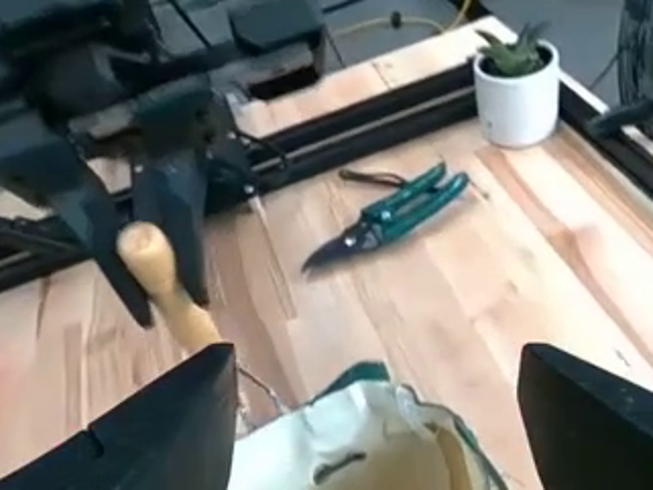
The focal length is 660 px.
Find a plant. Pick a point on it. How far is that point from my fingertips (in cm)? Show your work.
Where the fingertips would meet: pixel (392, 365), depth: about 10.9 cm
Plant: pixel (515, 57), depth: about 59.4 cm
Ahead = object depth - fingertip depth = 59.4 - 10.9 = 48.5 cm
Right of the fingertips: about 15.8 cm
Down from the fingertips: about -19.5 cm
Straight-line distance = sqrt(ahead^2 + right^2 + down^2) = sqrt(48.5^2 + 15.8^2 + (-19.5)^2) = 54.6 cm
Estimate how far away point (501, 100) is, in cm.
60.2
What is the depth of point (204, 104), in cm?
24.4
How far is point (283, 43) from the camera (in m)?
0.246
